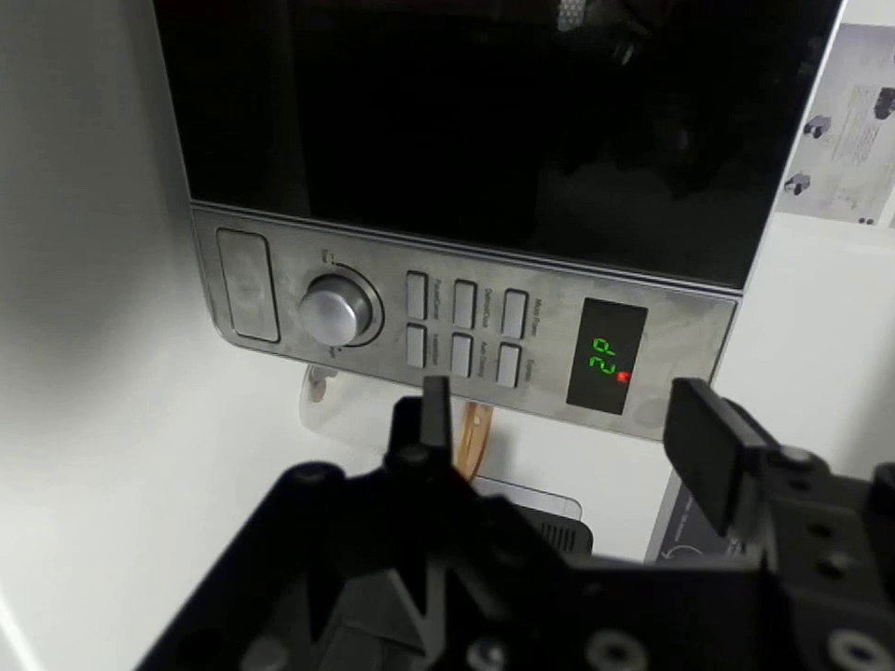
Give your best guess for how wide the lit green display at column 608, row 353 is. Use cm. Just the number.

2.4

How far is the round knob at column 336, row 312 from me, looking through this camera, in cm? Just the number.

30.7

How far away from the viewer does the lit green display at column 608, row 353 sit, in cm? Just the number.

27.6

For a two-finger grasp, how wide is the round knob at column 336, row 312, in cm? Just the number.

3.3

